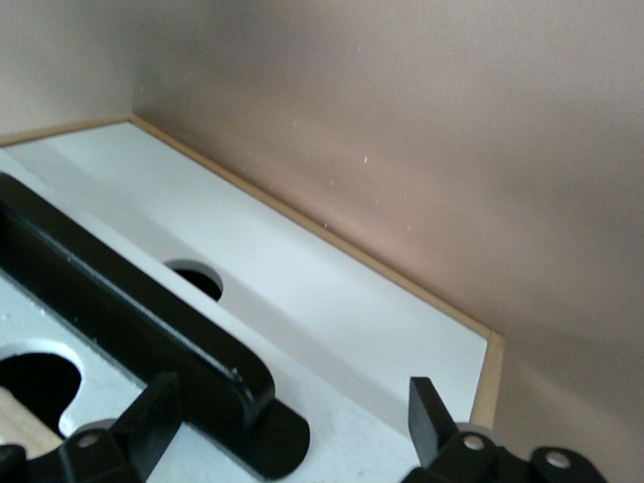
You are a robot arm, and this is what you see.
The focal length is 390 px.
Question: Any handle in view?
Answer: Yes.

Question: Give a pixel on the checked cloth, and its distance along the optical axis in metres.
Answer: No checked cloth in view.

